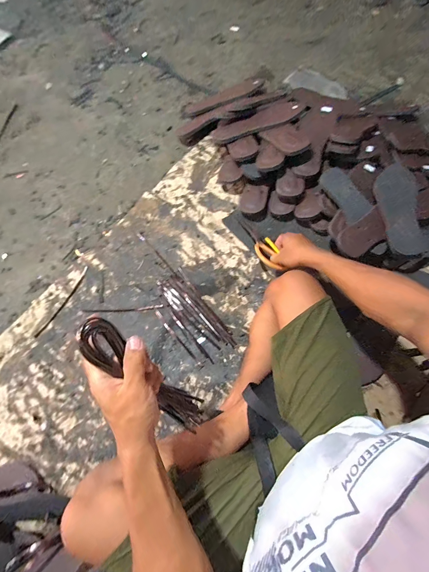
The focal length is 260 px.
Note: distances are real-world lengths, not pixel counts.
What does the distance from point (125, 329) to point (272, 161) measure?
1.904 ft

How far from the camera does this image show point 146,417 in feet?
0.980

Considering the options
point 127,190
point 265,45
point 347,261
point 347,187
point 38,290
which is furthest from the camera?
point 265,45

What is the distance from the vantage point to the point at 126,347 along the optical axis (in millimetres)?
310

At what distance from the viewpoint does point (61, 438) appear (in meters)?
0.614

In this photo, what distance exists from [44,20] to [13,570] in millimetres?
1745

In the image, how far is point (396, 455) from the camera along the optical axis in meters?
0.221

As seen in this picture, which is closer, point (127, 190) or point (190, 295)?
point (190, 295)

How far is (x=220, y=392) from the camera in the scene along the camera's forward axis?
63.4 centimetres

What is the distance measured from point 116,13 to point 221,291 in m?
1.251

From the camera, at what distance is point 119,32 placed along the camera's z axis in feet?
3.388

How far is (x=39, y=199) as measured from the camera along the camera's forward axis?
0.816 m

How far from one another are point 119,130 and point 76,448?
94.1cm

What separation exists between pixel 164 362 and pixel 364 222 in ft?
1.907

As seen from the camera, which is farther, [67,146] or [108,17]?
[108,17]

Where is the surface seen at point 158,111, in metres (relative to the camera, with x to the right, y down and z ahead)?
(-0.194, -0.599, 0.908)

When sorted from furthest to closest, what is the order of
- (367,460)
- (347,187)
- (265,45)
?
(265,45) > (347,187) > (367,460)

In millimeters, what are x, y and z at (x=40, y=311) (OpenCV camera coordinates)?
(-464, 69, 705)

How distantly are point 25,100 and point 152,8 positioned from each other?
642mm

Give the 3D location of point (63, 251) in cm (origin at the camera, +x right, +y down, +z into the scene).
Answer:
(-43.8, -10.0, 76.5)

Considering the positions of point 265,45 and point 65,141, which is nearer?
point 65,141

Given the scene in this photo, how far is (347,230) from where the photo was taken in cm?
64.2

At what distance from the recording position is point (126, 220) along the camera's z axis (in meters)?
0.782
